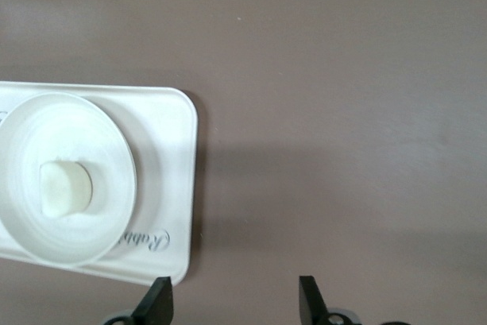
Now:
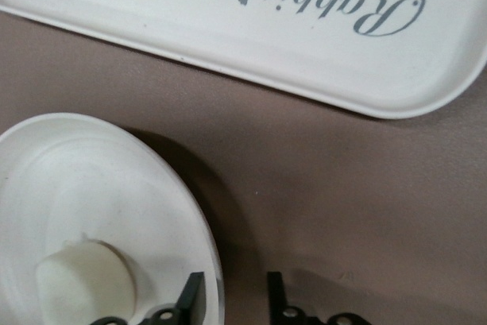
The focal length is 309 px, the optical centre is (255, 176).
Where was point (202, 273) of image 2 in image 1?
on the gripper
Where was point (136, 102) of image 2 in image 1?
[68, 286]
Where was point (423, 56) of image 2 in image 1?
[173, 258]
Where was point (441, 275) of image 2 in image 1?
out of view
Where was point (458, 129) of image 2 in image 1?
[195, 282]
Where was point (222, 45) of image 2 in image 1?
[100, 259]
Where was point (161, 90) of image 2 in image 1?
[79, 279]
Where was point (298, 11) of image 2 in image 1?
[126, 244]
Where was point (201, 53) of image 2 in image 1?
[92, 263]
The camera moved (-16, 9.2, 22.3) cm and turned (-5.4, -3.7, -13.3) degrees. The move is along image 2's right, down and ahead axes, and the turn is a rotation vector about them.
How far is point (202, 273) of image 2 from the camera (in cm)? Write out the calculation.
Same point in image 1: it moves with the camera, so can't triangulate
Depth ≈ 15.7 cm
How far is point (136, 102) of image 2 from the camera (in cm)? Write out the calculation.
Same point in image 1: (68, 286)
Lens distortion: small
Without the rotation = (68, 286) rotated by (5.4, 3.7, 13.3) degrees = (82, 210)
Shift in y = 210 − 102 = 108 px
Pixels from centre = 210 − 176 = 34 px
Depth = (focal length × move down − pixels from centre × move ahead) ÷ shift = (309 × 9.2 − 34 × 22.3) ÷ 108 = (2842.8 − 758.2) ÷ 108 = 2084.6 ÷ 108 = 19.3 cm
